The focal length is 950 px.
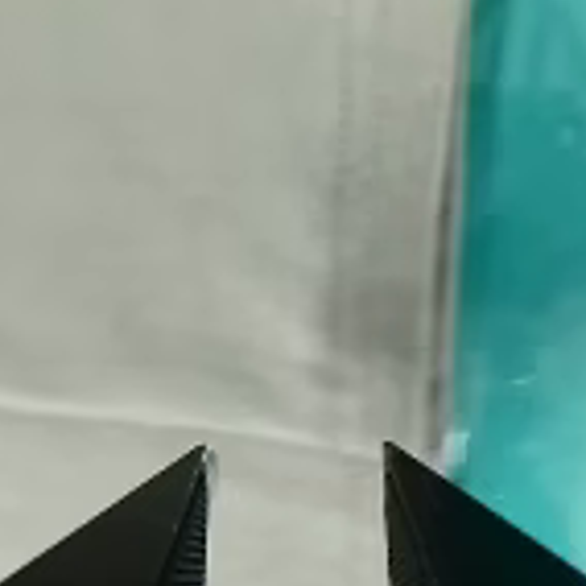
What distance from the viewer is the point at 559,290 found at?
20.3 centimetres

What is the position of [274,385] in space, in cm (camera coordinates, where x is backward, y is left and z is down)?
(-21.7, 0.4, 2.1)

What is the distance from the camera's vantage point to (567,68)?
0.19m

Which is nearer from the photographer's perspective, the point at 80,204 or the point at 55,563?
the point at 55,563

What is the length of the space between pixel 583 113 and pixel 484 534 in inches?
3.89

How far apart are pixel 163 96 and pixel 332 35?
37 millimetres

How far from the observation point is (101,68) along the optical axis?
0.20 metres

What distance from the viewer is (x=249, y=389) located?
0.714 ft

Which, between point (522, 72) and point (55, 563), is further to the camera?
point (522, 72)

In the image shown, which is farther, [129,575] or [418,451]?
[418,451]

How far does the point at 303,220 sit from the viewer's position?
202 mm

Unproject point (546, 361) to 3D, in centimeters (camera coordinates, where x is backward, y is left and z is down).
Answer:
(-20.9, -5.5, 1.5)

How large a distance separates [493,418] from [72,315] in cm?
9.9

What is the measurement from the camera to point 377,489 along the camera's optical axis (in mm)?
223

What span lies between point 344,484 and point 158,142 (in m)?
0.09

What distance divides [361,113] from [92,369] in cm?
8.6

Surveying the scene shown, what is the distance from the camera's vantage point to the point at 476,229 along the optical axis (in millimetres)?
200

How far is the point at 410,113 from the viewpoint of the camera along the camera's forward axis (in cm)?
19.2

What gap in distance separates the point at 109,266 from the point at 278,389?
48 mm

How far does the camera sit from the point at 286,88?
0.19 m

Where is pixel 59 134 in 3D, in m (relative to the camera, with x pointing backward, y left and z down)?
(-0.200, 0.050, -0.034)
